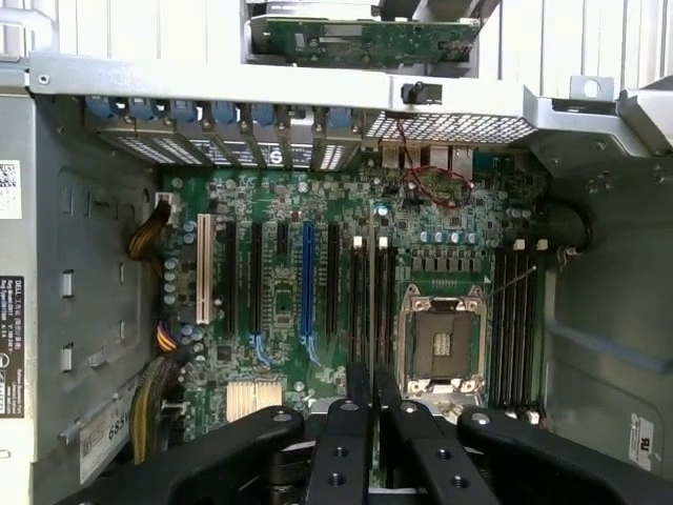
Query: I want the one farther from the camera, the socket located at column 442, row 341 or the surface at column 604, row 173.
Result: The socket located at column 442, row 341
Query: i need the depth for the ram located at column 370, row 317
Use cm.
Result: 34.7 cm
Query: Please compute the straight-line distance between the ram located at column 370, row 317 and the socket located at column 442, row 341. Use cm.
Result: 6.7 cm
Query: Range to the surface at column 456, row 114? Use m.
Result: 0.197 m
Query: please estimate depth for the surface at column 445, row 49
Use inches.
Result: 12.3 in
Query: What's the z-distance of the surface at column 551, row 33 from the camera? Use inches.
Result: 14.9 in
